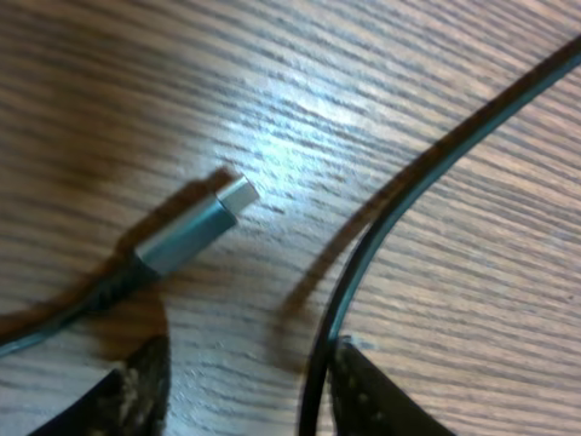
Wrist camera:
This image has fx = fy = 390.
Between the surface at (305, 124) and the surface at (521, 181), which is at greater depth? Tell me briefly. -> Probably the surface at (521, 181).
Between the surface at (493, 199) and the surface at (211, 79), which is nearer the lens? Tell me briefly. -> The surface at (211, 79) is nearer.
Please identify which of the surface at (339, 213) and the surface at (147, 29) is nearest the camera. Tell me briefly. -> Pretty sure it's the surface at (147, 29).
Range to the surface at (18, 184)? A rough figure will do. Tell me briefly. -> Its depth is about 8 centimeters.
